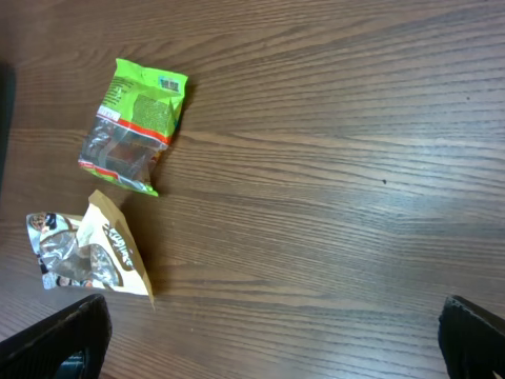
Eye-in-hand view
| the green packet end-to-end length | 0.155 m |
